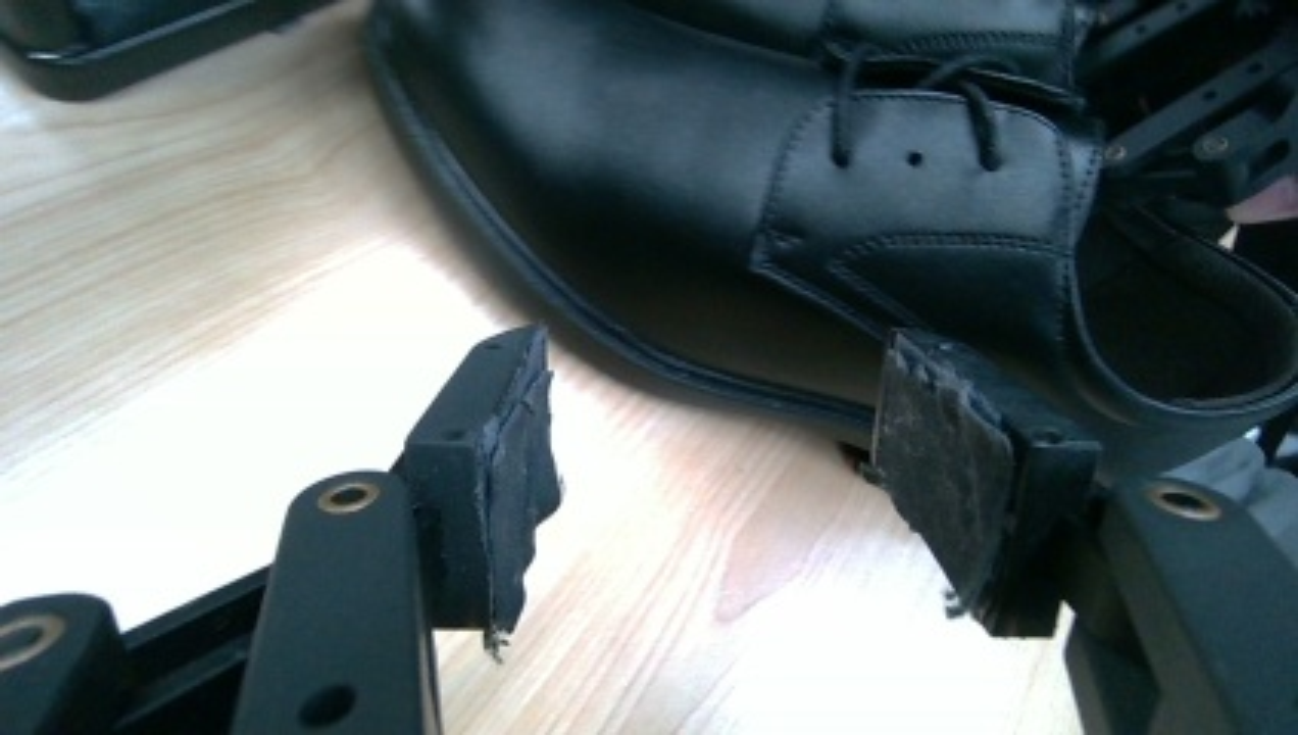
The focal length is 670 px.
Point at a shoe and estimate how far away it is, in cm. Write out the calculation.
Pixel: (754, 209)
Edges: (794, 418), (859, 56)
Span in the image = √((859 - 794)² + (418 - 56)²) = 368 px
Real span ≈ 10.1 cm
Distance from the camera = focal length · real span / span in the image = 670 · 10.1 / 368 = 18.4 cm
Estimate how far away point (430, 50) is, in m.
0.187
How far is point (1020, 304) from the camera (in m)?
0.157
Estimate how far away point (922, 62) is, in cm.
17.7
